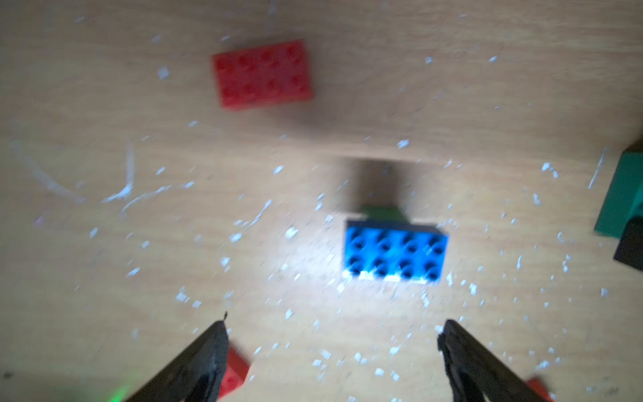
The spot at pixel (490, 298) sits 21.1 cm from the camera.
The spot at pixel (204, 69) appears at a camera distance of 16.4 cm.
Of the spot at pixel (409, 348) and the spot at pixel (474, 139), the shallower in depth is the spot at pixel (474, 139).
